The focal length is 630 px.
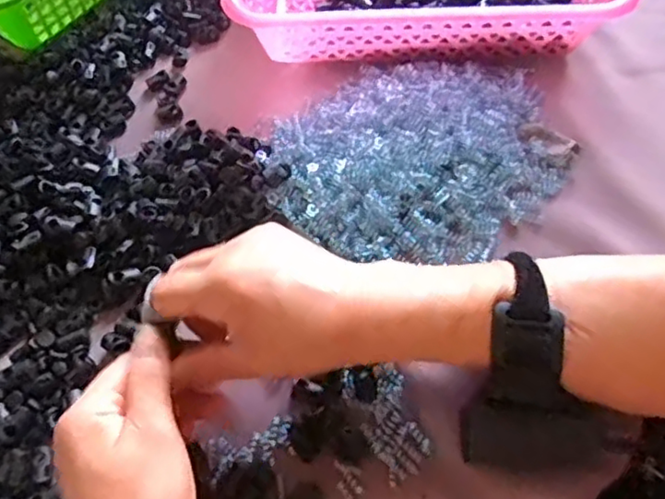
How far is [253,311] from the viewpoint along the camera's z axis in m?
0.322

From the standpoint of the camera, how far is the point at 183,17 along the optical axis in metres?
0.555

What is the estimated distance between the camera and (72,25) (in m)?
0.566

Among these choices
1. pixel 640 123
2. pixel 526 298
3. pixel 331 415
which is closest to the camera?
pixel 526 298

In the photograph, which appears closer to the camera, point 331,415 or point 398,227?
point 331,415

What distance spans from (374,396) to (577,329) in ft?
0.404

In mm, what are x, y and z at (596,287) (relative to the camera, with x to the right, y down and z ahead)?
(140, 19, 337)

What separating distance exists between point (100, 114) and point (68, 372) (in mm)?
212

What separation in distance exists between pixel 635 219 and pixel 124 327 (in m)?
0.350

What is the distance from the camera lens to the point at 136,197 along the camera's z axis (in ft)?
1.468

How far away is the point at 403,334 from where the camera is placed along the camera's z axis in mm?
341

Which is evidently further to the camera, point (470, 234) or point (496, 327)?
point (470, 234)

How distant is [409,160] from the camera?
43.9 cm

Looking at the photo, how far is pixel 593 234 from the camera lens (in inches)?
16.87

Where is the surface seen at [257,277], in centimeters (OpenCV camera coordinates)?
(-3.8, 1.3, 32.3)

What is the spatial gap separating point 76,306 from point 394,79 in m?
0.282

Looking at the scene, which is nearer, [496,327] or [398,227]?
[496,327]

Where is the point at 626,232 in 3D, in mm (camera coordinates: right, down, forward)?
(199, -13, 427)

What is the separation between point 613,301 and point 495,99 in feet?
0.658

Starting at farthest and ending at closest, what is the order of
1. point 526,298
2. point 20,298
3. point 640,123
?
1. point 640,123
2. point 20,298
3. point 526,298

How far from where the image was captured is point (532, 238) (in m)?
0.431

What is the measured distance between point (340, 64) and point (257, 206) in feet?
0.528

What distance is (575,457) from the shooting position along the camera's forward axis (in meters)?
0.357
